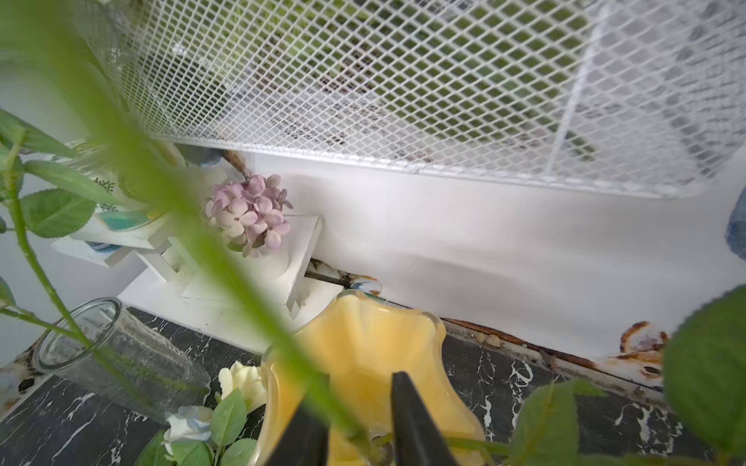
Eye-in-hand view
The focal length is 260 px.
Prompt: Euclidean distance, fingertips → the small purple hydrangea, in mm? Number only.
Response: 216

